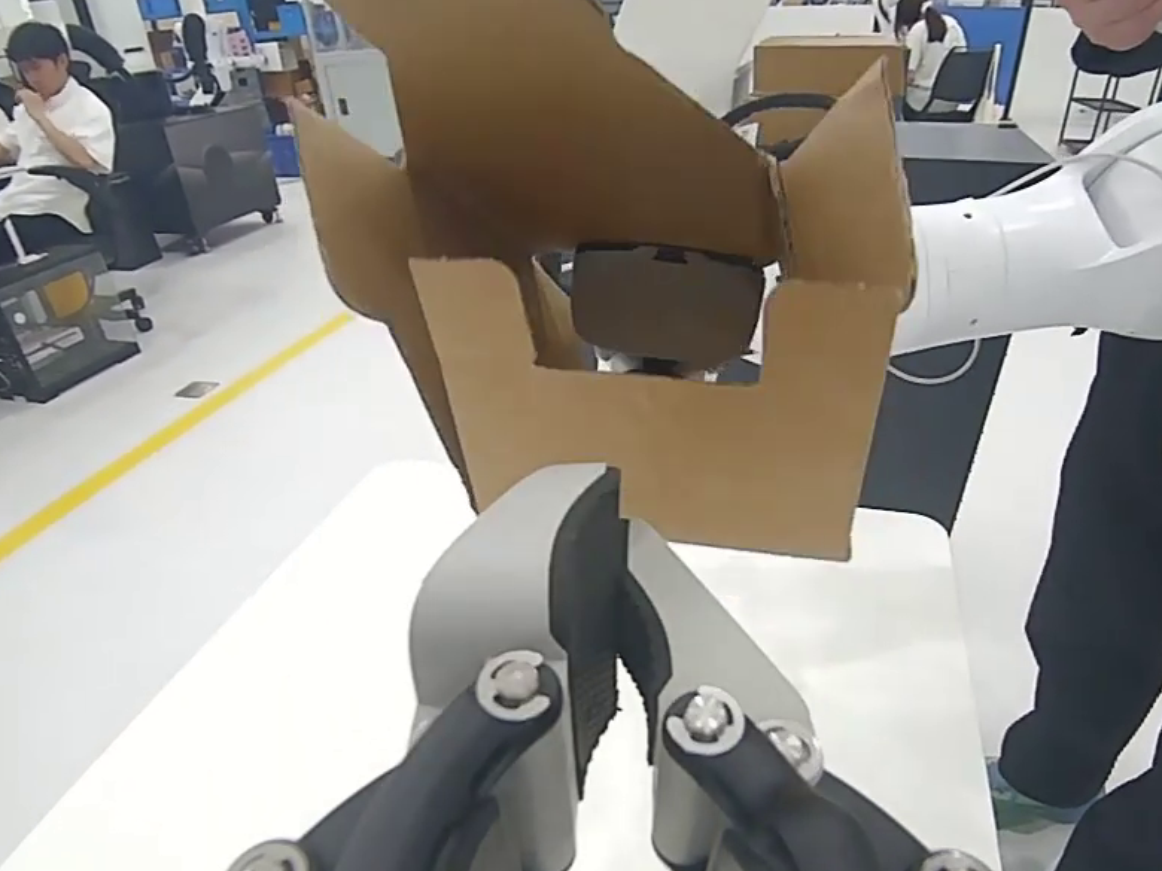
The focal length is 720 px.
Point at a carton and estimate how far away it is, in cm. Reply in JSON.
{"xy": [537, 133], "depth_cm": 12.9}
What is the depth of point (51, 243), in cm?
263.0
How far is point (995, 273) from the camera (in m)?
0.41
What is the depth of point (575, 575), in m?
0.11
